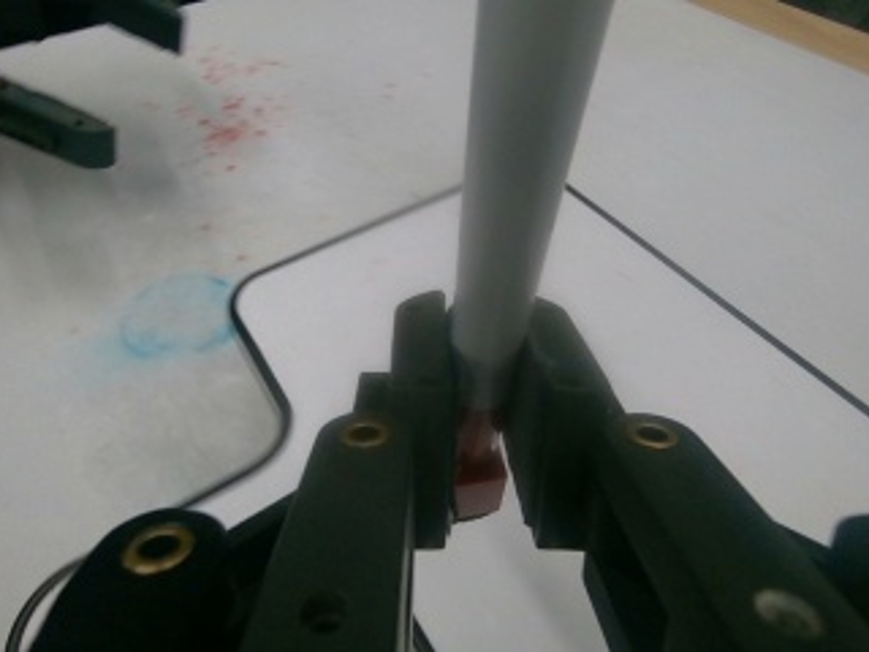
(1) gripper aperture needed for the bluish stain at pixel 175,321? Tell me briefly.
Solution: Something like 4.1 cm.
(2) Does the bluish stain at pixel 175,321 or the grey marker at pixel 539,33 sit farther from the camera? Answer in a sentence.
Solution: My answer is the bluish stain.
